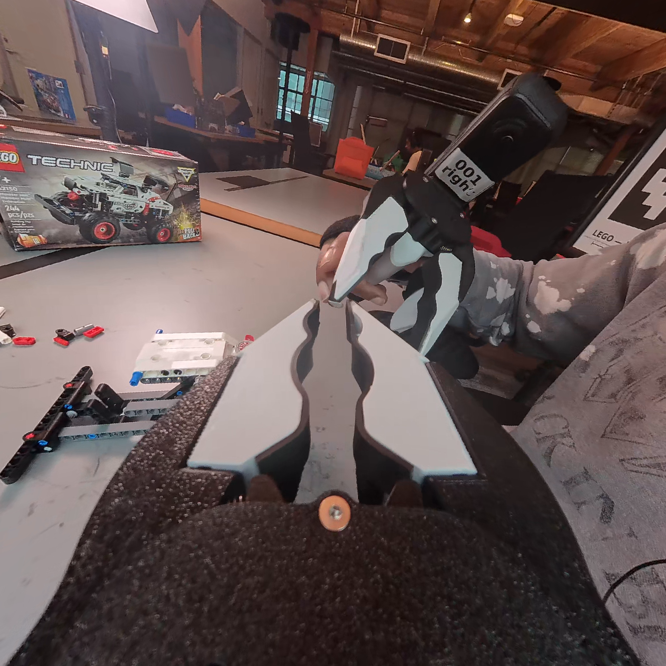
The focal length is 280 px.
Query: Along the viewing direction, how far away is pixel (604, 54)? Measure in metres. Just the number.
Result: 4.278
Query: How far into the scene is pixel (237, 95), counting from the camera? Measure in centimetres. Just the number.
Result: 294.3
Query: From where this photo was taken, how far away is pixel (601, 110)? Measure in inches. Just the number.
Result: 187.2
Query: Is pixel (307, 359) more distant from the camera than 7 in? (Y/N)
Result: N
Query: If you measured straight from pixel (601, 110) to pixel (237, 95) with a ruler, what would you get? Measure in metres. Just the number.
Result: 6.002
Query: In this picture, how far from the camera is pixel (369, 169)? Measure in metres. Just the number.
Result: 2.867
